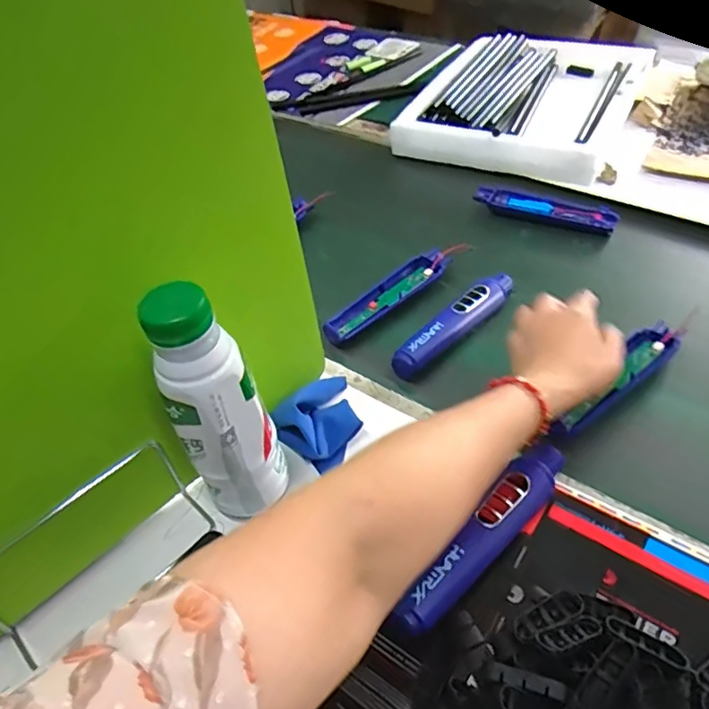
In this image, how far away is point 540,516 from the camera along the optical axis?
0.415 meters

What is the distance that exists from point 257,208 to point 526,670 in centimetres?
34.2

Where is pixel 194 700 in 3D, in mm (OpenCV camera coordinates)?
(-57, 124, 203)

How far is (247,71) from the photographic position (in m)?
0.345

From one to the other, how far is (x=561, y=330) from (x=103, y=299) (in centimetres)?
33.3

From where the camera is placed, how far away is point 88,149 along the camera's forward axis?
0.876ft

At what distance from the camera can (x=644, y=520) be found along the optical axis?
409 mm

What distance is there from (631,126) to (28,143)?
2.702ft

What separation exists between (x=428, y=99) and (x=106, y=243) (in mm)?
679

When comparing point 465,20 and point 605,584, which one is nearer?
point 605,584

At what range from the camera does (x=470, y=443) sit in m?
0.335

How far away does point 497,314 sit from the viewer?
23.53 inches

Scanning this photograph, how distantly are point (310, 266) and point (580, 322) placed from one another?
1.251 ft

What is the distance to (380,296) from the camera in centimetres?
60.9

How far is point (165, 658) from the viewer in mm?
208

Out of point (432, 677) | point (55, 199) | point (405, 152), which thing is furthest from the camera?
point (405, 152)

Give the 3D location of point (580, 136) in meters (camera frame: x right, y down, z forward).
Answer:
(0.305, -0.294, 0.764)

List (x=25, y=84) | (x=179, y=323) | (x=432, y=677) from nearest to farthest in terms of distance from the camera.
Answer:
1. (x=25, y=84)
2. (x=179, y=323)
3. (x=432, y=677)

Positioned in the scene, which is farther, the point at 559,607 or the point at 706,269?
the point at 706,269

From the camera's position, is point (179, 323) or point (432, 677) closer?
point (179, 323)

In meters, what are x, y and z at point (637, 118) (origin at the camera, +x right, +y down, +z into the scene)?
(0.413, -0.344, 0.826)

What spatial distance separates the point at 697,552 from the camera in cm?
38.3

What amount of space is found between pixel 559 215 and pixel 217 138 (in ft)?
1.578
